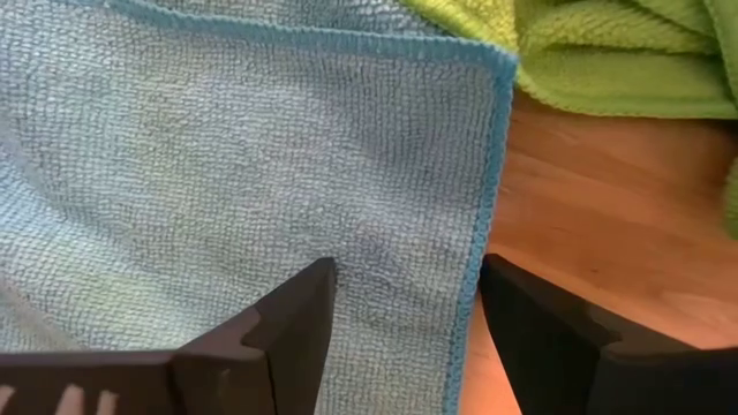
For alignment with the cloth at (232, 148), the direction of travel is left.
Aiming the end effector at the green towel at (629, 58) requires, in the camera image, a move up.
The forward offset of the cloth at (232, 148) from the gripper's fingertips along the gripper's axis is 9 millimetres.
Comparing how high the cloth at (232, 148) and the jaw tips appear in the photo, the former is higher.
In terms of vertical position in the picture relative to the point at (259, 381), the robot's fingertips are further up.
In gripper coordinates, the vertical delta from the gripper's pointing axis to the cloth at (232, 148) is 35 millimetres up.
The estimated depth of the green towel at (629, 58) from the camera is 95 millimetres.
